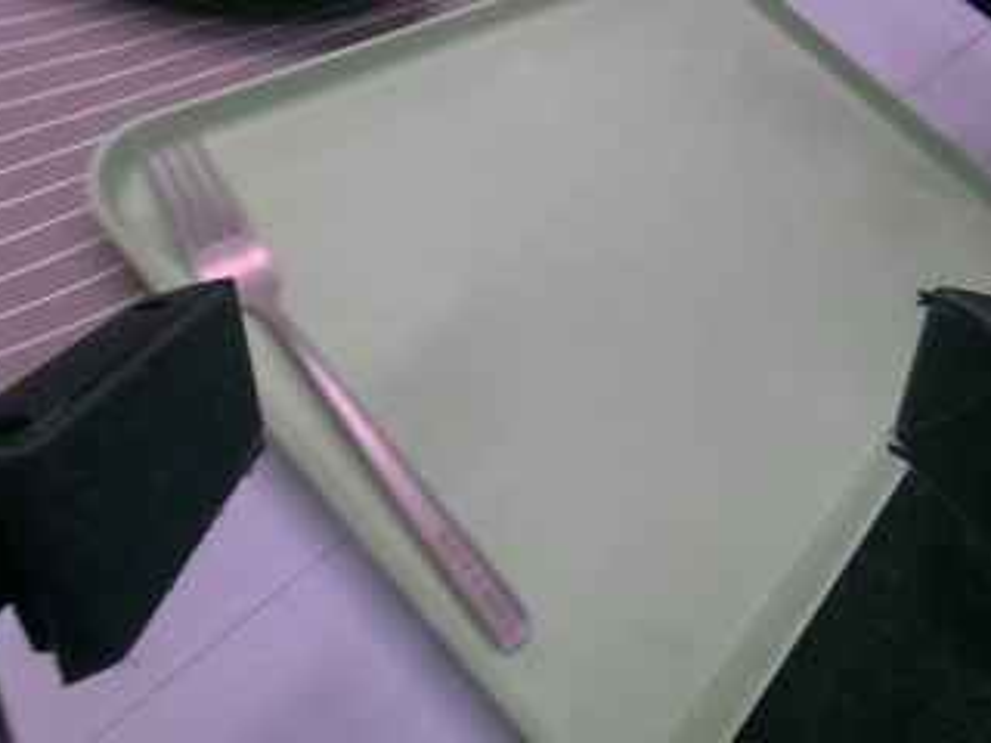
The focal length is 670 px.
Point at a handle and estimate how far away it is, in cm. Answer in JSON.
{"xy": [490, 599], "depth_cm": 19.3}
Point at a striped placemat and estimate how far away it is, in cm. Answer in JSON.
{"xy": [13, 78], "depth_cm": 23.1}
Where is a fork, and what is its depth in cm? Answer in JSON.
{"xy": [224, 252], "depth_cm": 22.0}
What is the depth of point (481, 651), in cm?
18.5
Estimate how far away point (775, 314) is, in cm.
28.4
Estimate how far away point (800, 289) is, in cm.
29.6
